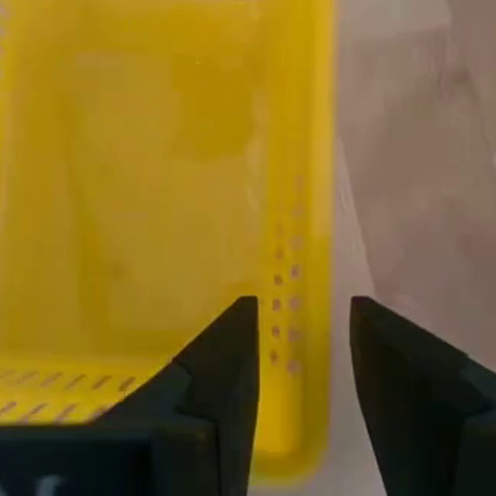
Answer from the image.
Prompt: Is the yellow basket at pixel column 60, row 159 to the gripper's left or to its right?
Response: left

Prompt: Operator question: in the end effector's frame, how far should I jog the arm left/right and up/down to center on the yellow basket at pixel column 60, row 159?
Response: left: 3.1in and up: 0.9in

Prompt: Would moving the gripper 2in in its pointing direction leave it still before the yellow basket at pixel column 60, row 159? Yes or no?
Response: yes

